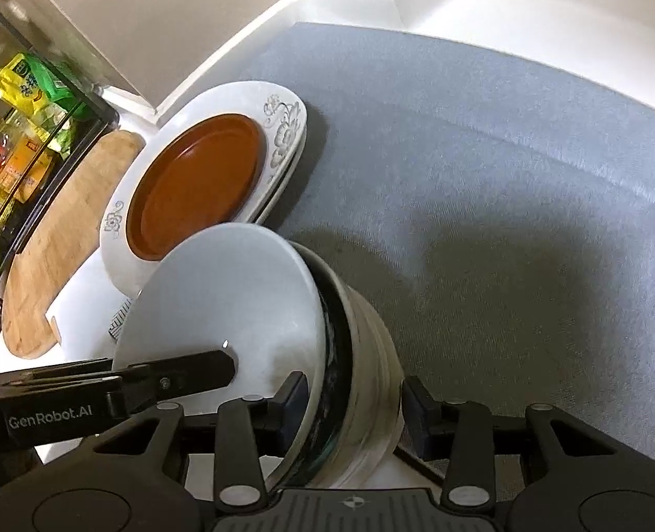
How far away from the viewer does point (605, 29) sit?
24.4 centimetres

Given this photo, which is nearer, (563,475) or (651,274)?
(563,475)

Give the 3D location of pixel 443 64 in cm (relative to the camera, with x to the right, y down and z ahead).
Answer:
(9.1, -16.7, 27.7)

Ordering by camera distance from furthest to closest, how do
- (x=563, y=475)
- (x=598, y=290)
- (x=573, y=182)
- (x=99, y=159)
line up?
(x=99, y=159), (x=573, y=182), (x=598, y=290), (x=563, y=475)

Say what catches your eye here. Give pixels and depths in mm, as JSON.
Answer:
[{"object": "grey mat", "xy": [514, 203], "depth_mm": 208}, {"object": "wooden board", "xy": [62, 224], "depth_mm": 440}]

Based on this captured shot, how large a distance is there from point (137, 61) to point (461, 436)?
405 mm

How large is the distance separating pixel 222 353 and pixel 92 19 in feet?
1.097

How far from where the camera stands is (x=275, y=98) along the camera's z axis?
0.297m

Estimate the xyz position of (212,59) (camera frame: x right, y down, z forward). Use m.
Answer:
(-0.126, -0.223, 0.364)

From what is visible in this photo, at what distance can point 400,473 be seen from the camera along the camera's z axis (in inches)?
6.35

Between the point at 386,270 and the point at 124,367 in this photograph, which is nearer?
the point at 124,367

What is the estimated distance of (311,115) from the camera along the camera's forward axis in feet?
1.034

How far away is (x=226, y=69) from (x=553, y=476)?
0.434 meters

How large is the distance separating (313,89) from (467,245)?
212 mm

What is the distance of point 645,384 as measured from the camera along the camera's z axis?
5.28 inches

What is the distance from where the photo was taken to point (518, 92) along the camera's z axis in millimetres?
238

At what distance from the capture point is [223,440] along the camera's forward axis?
0.074 meters

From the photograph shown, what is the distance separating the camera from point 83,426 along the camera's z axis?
11.6 cm
